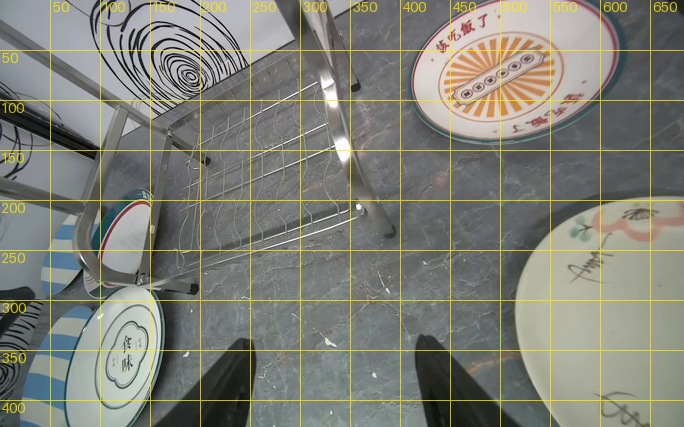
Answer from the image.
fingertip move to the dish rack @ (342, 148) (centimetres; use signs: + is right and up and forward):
[1, 5, 11]
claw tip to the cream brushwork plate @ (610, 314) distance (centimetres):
24
